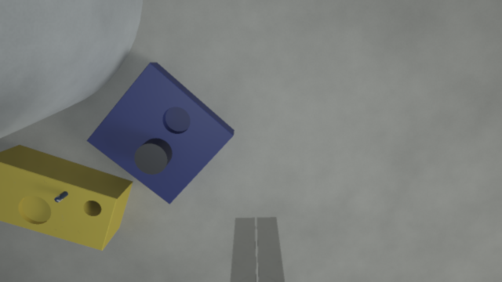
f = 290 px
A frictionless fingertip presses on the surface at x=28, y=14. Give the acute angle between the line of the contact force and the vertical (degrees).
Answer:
roughly 88°
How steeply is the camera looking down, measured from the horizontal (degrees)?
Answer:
roughly 75°
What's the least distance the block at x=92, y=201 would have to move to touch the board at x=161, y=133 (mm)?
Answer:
roughly 14 mm
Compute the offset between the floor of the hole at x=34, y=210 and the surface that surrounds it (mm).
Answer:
roughly 4 mm
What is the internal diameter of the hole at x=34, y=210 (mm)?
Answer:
roughly 24 mm
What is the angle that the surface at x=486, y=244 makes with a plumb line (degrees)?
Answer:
roughly 90°
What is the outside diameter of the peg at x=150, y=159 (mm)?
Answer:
roughly 24 mm
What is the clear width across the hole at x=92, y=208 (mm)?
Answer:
roughly 14 mm
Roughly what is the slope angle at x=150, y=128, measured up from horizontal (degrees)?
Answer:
roughly 0°
